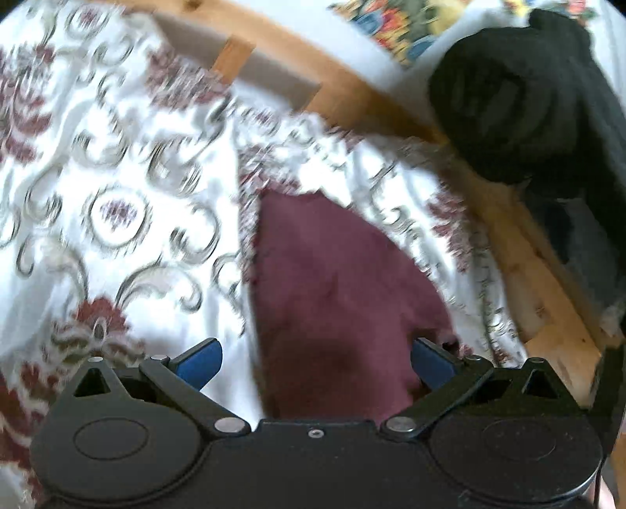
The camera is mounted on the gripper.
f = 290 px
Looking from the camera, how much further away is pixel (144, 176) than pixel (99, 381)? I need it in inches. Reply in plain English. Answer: Pixel (144, 176) is 6.7 inches farther back.
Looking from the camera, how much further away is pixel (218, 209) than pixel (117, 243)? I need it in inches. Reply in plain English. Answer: Pixel (218, 209) is 3.1 inches farther back.
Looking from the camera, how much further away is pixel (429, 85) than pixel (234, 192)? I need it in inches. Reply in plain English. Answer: Pixel (429, 85) is 3.0 inches farther back.
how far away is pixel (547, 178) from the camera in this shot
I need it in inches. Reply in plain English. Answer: It's roughly 14.8 inches from the lens.
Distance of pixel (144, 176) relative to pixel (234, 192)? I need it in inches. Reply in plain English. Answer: It comes to 3.8 inches.
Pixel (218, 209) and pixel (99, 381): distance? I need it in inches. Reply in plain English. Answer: 8.6 inches or so.
